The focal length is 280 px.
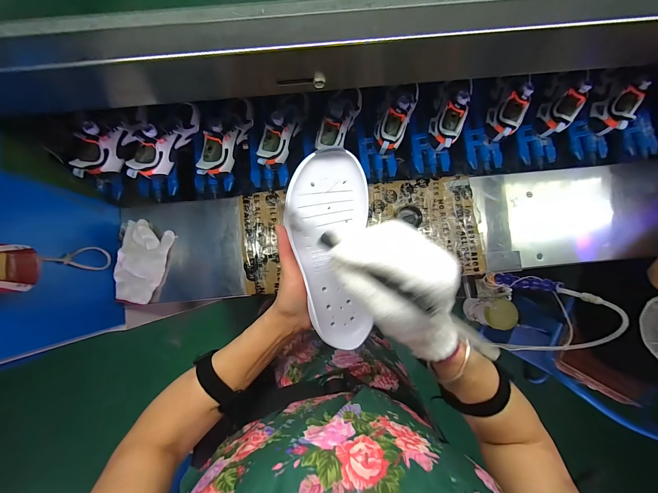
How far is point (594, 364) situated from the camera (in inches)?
36.15

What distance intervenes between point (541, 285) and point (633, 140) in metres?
0.579

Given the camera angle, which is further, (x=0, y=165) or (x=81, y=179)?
(x=81, y=179)

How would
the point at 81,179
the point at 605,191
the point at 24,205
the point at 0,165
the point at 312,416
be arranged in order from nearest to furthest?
the point at 312,416 → the point at 0,165 → the point at 24,205 → the point at 81,179 → the point at 605,191

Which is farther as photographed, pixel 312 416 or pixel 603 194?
pixel 603 194

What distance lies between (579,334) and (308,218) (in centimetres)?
102.3

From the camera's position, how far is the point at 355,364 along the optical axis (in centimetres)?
38.3

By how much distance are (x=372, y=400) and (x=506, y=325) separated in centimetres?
55.6

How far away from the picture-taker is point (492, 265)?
0.662 m

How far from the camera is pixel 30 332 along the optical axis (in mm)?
510

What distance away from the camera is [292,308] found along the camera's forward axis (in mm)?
320

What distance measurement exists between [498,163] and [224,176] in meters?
0.705

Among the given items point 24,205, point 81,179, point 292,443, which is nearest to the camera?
point 292,443

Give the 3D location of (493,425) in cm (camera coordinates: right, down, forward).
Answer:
(18.4, 20.1, 31.0)

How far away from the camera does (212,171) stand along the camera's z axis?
63.3 cm

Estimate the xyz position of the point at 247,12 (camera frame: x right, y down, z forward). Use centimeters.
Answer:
(-9.0, -25.7, 30.4)

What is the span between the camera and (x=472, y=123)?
734mm

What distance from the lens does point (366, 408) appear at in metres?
0.265

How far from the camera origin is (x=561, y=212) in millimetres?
1294

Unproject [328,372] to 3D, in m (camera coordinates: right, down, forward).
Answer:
(-0.001, 0.173, 0.378)

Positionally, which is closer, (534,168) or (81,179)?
(81,179)

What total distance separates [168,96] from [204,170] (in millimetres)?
250

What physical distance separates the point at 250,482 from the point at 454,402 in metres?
0.236
